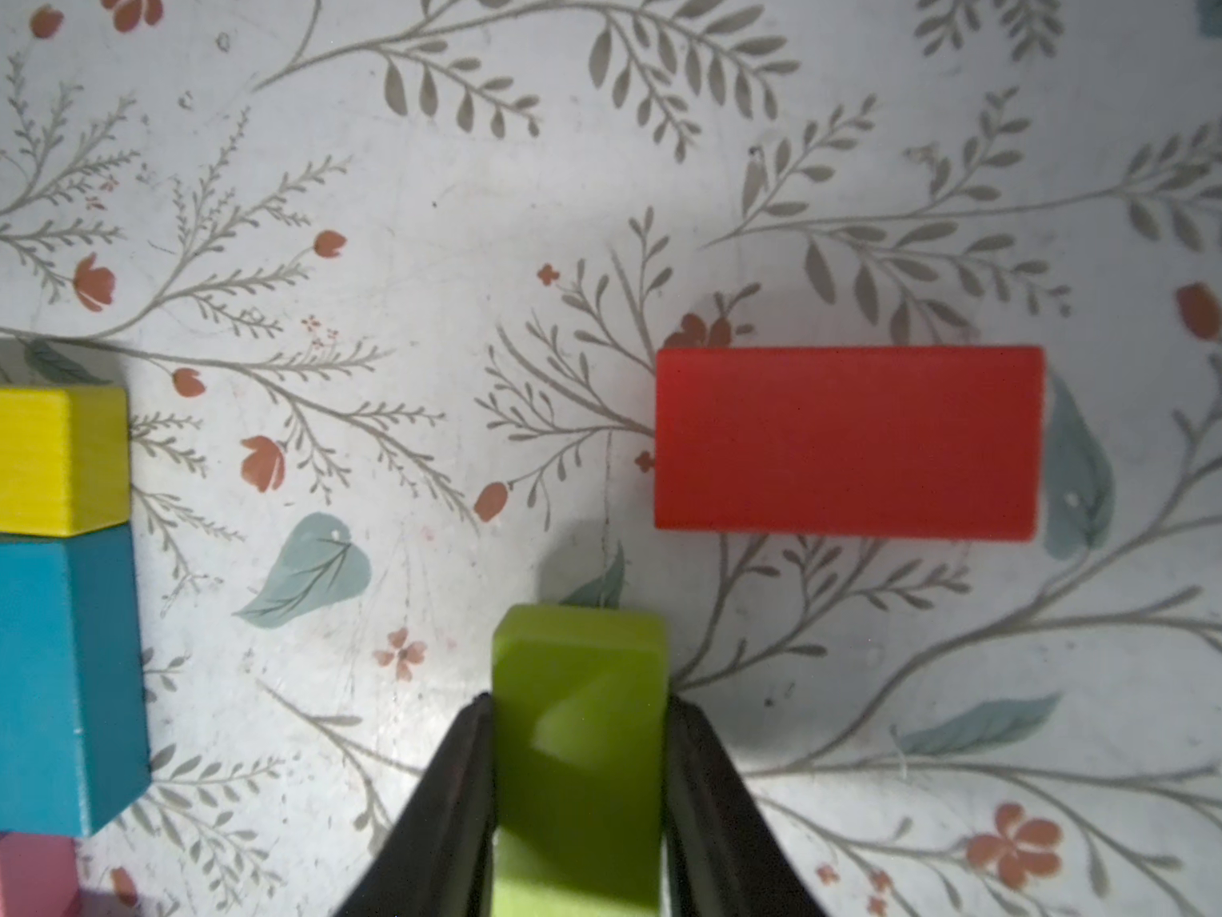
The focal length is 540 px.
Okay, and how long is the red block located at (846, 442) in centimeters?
6.0 centimeters.
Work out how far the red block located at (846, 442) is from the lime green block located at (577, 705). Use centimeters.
6.0 centimeters.
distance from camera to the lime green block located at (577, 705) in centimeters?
8.9 centimeters.
